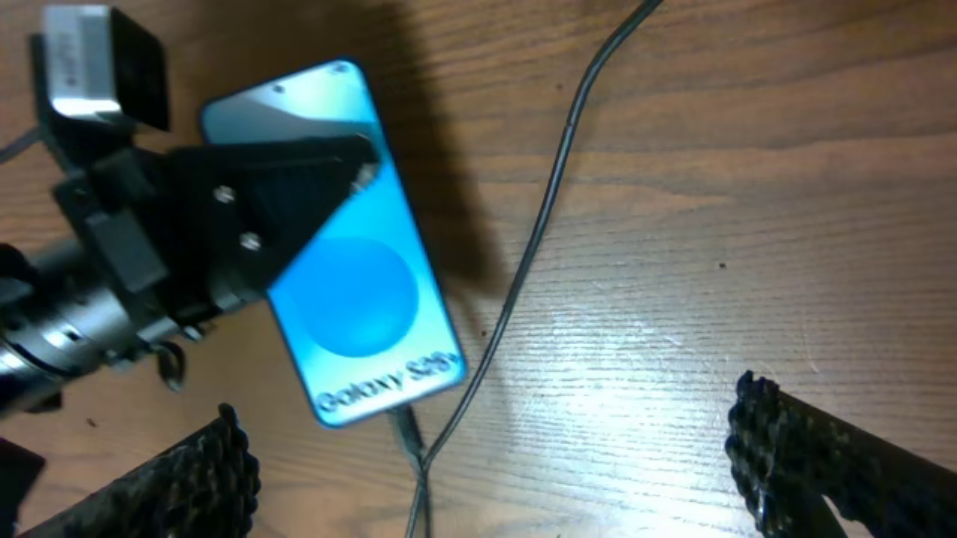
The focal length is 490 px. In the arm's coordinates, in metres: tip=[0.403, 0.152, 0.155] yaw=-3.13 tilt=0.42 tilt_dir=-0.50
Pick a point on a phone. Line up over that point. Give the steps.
Phone: pixel (356, 304)
Going straight down, the gripper lands at: (596, 268)
Error right in the image ≈ -0.097 m
Error up in the image ≈ -0.012 m
Image right, in the arm's axes = (cos(yaw), sin(yaw)) = (cos(-3.13), sin(-3.13)) = (-1.000, -0.012)
Image up, in the arm's axes = (-sin(yaw), cos(yaw)) = (0.012, -1.000)
Move = error right · image right + error up · image up = -0.097 · (-1.000, -0.012) + (-0.012) · (0.012, -1.000) = (0.097, 0.013) m
Target = tip + move = (0.403, 0.152) + (0.097, 0.013) = (0.500, 0.165) m
Distance to move = √(0.097² + 0.013²) = 0.098 m
Lined up already (within 0.02 m)? 0.098 ≥ 0.02, so no
